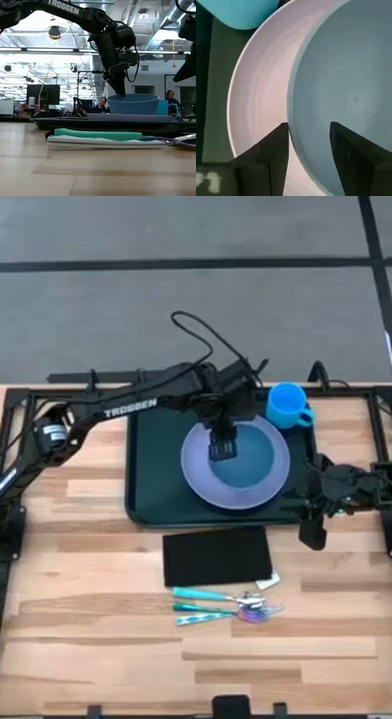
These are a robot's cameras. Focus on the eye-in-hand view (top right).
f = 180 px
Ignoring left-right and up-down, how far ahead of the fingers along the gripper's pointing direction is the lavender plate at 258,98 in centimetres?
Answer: 6.3
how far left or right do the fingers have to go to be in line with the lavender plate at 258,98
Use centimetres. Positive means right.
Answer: -4.6
